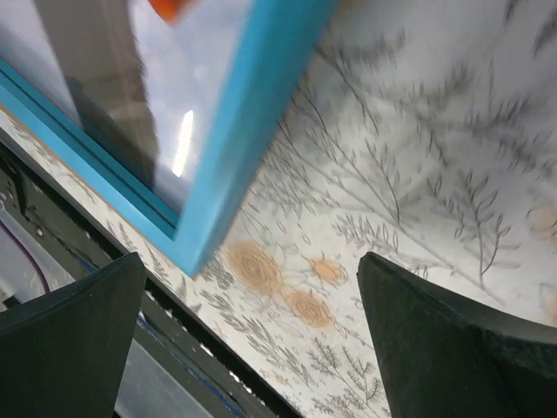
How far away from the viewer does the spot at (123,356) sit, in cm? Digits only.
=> 12.2
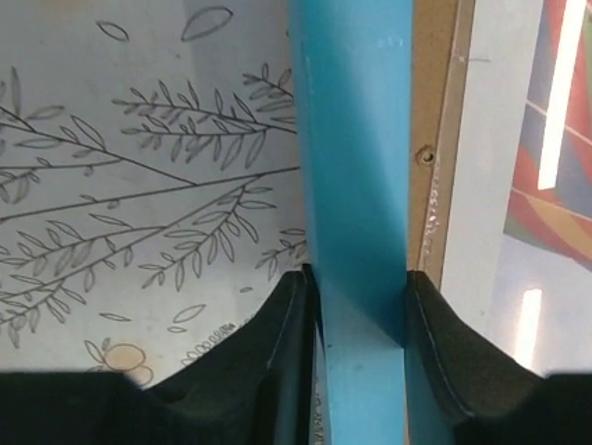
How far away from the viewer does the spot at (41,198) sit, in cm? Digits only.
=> 14.1
